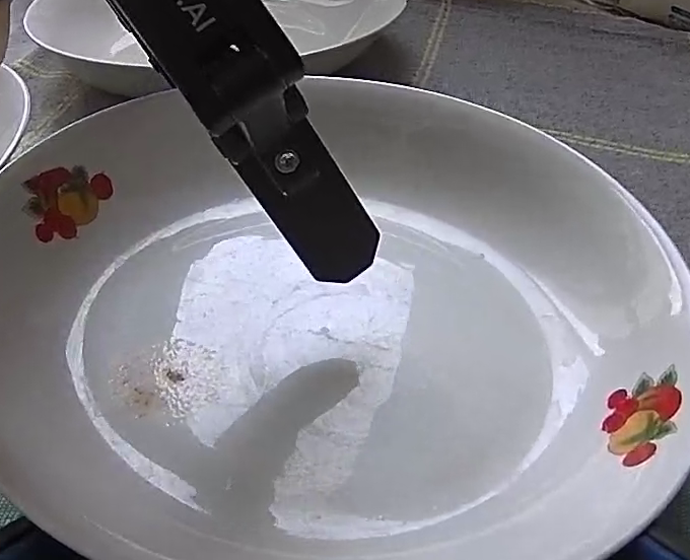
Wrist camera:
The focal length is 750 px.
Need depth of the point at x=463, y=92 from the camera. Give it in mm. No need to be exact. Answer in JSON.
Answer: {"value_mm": 333}
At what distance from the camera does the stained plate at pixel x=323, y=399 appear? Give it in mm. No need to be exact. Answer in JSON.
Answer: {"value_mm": 166}
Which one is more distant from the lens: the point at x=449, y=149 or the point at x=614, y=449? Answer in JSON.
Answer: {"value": "point at x=449, y=149"}
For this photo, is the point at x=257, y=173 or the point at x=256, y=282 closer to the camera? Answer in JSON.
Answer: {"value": "point at x=257, y=173"}
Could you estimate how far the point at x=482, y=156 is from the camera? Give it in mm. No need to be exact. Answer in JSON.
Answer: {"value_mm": 206}
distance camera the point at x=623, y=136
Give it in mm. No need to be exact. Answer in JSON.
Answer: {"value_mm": 310}
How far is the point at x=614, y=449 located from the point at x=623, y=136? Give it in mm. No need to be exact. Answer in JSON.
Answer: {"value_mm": 207}
